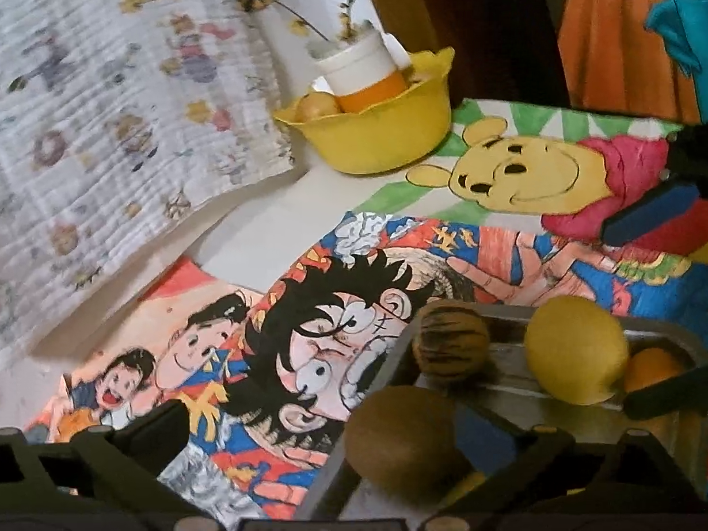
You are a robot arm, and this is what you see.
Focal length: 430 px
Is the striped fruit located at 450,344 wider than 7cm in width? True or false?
False.

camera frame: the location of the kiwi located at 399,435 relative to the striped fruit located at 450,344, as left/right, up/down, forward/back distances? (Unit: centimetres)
Left by 3.3cm, down by 4.2cm, back by 2.9cm.

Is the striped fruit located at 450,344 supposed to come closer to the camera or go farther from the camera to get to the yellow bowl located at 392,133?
Farther.

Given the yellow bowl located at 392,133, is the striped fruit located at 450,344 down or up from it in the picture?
Down.

